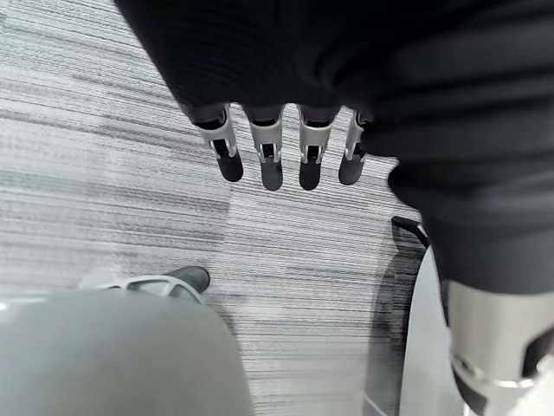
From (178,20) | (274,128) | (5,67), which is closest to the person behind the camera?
(178,20)

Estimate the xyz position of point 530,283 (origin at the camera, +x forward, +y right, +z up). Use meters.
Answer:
(0.063, 0.057, -0.014)

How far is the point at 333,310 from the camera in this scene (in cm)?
59.4

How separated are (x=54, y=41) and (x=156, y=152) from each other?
0.240m

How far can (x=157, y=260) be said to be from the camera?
50.1 centimetres

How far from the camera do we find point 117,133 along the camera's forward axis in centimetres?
47.9

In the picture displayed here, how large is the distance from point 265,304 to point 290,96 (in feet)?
1.695

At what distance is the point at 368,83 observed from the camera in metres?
0.058

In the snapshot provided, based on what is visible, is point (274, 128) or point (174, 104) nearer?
point (274, 128)

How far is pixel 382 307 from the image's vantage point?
2.049ft

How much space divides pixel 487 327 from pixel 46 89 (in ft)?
2.099

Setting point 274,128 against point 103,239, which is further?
point 103,239

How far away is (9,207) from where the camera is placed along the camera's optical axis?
0.443m

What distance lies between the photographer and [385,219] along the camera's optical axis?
2.056 feet

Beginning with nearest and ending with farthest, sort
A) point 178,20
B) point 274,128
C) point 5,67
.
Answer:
point 178,20
point 274,128
point 5,67

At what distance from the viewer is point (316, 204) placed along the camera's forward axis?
58.1 cm

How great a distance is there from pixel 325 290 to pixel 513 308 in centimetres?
53.7

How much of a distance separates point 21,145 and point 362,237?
65.2cm

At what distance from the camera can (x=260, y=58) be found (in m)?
0.069

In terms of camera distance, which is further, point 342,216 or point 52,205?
point 342,216

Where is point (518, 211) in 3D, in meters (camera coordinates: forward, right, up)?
(0.055, 0.048, 0.003)

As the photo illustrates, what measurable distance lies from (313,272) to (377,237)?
0.173 m

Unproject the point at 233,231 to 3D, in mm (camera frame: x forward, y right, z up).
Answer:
(534, -98, -16)
